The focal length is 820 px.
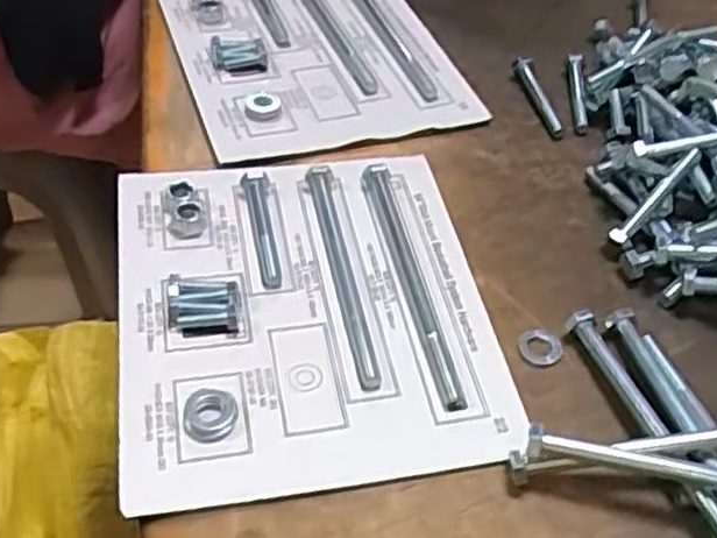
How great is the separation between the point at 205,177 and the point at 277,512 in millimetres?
229

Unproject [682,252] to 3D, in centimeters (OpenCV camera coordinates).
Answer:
(18.2, -1.0, 45.3)

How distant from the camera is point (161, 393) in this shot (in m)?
0.401

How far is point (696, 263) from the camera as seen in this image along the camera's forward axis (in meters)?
0.453

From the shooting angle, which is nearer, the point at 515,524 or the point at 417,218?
the point at 515,524

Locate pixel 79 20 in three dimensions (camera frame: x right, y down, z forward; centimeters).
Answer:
(-36.2, -32.4, 109.4)

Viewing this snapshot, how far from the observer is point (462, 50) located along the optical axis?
65.7 cm

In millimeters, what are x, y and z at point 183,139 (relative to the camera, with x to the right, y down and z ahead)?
(-118, -88, 565)

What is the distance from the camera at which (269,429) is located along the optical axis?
0.392 m

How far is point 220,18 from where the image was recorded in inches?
25.65

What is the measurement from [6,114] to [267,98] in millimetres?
481

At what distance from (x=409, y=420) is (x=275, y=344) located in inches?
3.20

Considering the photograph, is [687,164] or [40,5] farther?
[40,5]

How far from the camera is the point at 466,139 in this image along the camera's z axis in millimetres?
565

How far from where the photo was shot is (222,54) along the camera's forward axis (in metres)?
0.615

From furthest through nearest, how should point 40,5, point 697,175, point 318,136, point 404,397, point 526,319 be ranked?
point 40,5 > point 318,136 > point 697,175 > point 526,319 > point 404,397

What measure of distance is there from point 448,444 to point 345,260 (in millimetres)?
129

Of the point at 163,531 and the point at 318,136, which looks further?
the point at 318,136

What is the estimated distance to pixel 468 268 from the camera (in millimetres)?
474

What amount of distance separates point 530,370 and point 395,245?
11.2cm

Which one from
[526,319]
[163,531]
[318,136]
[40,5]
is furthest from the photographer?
[40,5]

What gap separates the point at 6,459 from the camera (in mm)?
902

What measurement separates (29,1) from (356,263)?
778 mm
